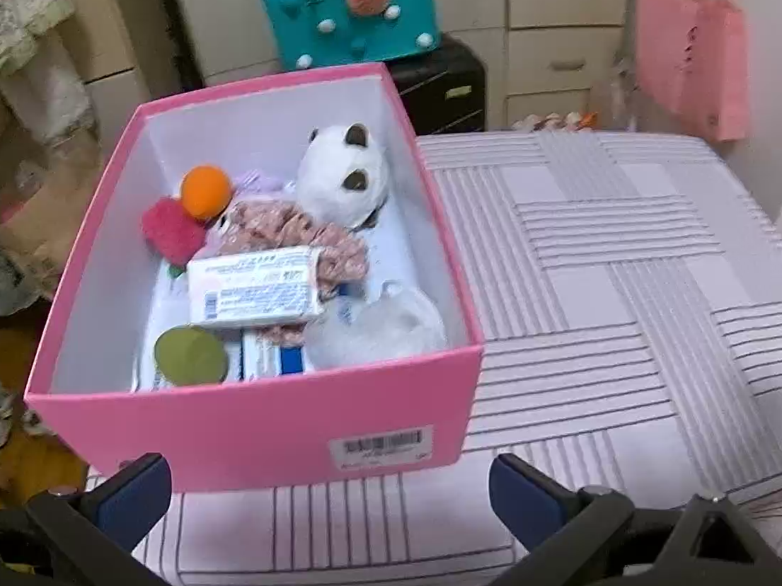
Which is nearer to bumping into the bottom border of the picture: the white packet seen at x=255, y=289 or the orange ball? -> the white packet
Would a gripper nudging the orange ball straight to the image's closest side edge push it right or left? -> left
